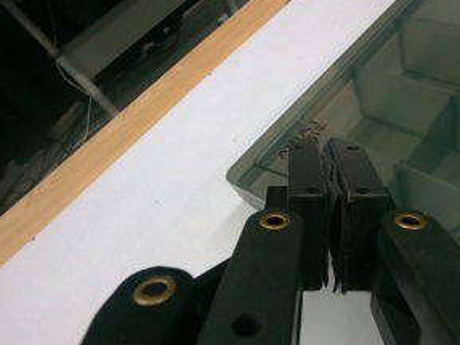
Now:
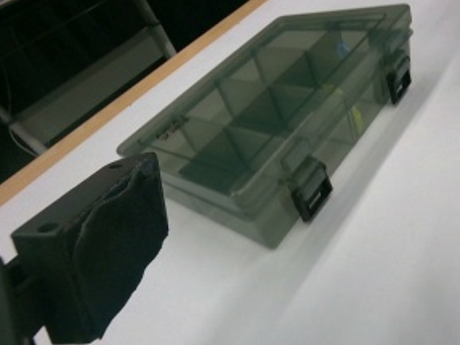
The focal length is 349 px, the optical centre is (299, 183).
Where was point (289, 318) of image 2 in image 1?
out of view
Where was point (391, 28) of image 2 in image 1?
out of view
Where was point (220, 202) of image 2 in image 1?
hidden
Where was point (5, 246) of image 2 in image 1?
[83, 262]
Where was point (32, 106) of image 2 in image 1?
[77, 38]
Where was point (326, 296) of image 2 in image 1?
out of view
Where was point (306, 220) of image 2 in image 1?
out of view
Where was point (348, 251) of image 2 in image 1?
out of view
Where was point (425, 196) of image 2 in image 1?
out of view
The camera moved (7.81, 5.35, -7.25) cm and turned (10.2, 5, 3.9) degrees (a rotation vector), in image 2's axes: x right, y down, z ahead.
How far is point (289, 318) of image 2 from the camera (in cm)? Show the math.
Same point in image 1: out of view, so can't triangulate
Estimated depth ≈ 16.9 cm
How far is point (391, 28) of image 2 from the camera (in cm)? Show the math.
Same point in image 1: out of view, so can't triangulate
Estimated depth ≈ 23.8 cm
